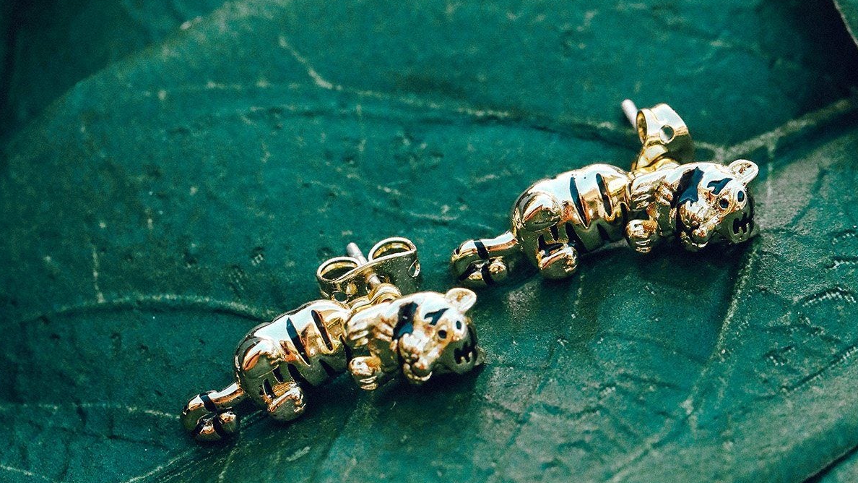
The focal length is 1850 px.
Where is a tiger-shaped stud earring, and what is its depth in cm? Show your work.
Location: (621, 207)
Opposite edges: (450, 261), (757, 165)
Apparent size = √((757 − 450)² + (261 − 165)²) = 322 px
Actual size ≈ 1.6 cm
Distance = focal length × actual size / apparent size = 1850 × 1.6 / 322 = 9.2 cm
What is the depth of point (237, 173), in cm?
9.6
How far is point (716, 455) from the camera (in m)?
0.084
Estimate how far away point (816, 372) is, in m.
0.087
